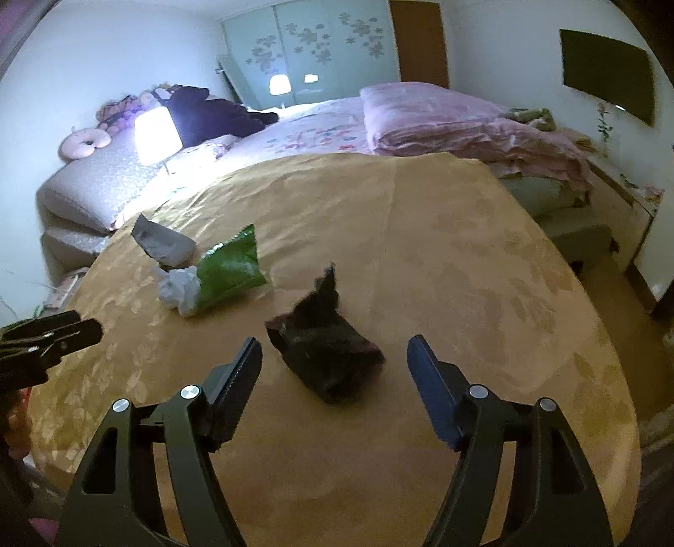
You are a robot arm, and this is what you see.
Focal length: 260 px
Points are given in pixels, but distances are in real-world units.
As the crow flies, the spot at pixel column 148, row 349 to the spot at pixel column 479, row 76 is 383.7 centimetres.
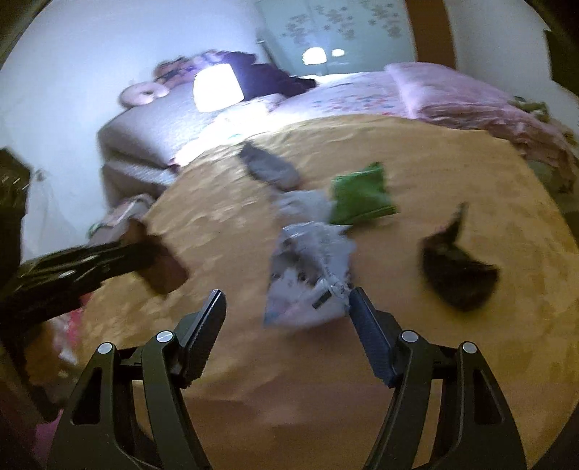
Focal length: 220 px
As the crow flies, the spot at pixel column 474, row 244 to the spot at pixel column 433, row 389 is 11.9 centimetres.
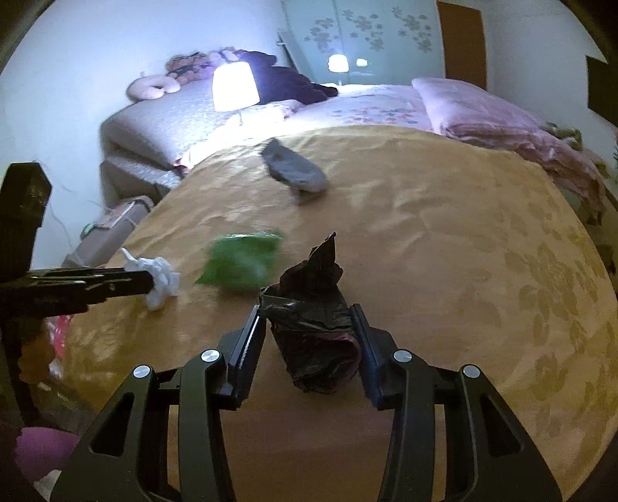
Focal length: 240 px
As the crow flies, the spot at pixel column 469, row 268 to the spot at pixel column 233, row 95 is 91.3 centimetres.
